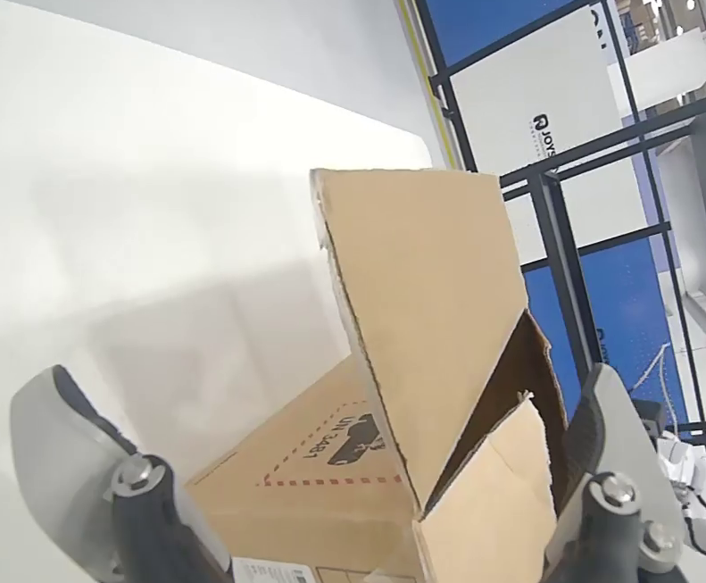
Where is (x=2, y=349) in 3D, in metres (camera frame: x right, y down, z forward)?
(-0.155, 0.025, 0.191)

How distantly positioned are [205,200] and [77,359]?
144mm

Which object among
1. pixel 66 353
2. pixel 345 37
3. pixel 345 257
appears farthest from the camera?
pixel 345 37

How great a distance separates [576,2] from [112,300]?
330.4 centimetres

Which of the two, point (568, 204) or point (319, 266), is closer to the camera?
point (319, 266)

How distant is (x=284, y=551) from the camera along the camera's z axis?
0.573 feet

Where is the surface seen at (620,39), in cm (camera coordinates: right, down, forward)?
(159.1, -150.7, 256.6)

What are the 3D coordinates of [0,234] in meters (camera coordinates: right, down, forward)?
(-0.162, -0.026, 0.205)

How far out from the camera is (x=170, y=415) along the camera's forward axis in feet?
0.801

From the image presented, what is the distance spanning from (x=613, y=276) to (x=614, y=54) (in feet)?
4.393

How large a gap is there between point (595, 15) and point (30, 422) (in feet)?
11.077

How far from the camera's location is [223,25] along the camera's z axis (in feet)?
4.874

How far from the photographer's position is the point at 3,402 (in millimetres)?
184

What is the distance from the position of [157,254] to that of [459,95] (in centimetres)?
323.1

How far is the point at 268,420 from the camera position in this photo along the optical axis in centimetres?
29.9

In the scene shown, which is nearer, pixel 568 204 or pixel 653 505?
pixel 653 505

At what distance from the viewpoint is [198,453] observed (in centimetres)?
25.1

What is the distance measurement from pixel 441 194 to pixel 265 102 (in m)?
0.251

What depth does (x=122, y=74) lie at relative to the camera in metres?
0.291

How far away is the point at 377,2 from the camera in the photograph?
272.1 cm

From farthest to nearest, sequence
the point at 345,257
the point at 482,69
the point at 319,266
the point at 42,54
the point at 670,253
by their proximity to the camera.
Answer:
the point at 482,69 > the point at 670,253 > the point at 319,266 > the point at 42,54 > the point at 345,257

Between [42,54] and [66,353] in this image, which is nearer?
[66,353]

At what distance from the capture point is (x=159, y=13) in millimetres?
1265
